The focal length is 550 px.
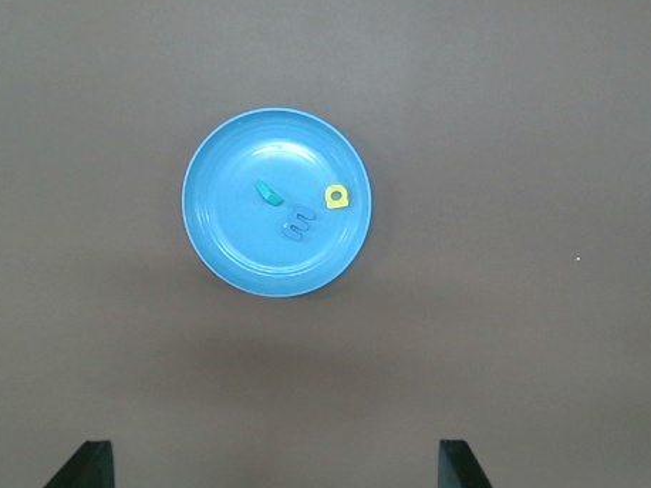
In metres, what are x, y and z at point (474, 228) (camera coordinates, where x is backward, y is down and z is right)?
(-0.606, -0.017, 0.162)

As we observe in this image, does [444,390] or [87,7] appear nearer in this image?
[87,7]

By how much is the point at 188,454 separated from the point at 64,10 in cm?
50.6

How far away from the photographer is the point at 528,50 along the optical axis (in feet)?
1.884

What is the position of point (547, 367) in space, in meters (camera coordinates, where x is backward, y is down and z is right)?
(-0.633, 0.141, 0.254)

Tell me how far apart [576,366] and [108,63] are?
613mm

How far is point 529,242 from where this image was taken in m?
0.610

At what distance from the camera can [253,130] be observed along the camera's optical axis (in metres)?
0.573

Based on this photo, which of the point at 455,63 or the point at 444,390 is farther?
the point at 444,390

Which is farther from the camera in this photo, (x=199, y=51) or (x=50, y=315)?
(x=50, y=315)

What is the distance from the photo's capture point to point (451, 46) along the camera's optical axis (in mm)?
572

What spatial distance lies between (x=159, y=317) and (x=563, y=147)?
0.479 meters

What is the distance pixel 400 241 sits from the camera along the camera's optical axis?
0.606 metres

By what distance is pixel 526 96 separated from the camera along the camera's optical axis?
1.912 ft

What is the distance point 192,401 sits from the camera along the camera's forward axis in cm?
63.1

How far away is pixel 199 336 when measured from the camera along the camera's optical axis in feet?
2.029

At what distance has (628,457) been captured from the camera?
65.2 cm

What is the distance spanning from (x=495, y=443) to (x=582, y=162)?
0.333m

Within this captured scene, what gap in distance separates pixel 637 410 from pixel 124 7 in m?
0.722

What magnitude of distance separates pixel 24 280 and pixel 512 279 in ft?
1.782

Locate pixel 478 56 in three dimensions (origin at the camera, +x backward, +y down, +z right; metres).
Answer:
(-0.575, -0.195, 0.159)
